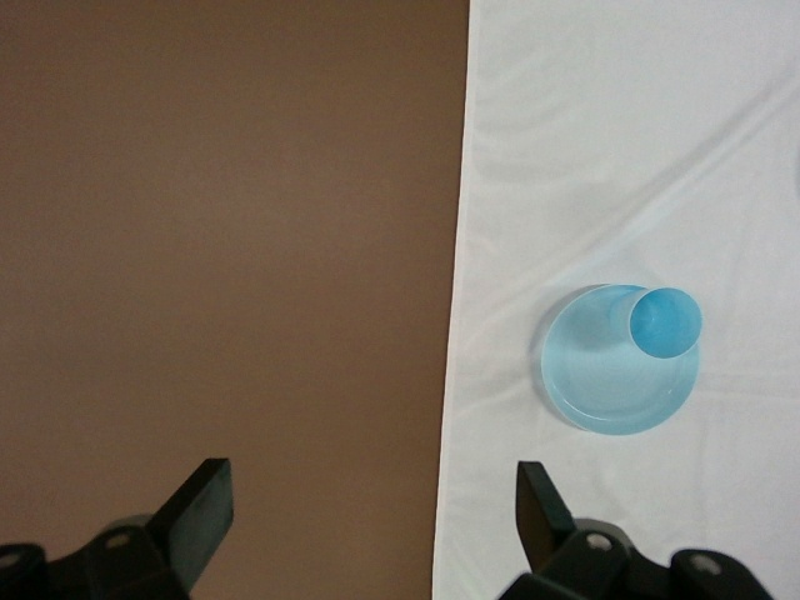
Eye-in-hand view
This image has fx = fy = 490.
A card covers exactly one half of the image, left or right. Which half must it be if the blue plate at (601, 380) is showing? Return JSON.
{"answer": "left"}

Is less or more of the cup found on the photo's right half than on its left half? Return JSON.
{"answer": "more"}

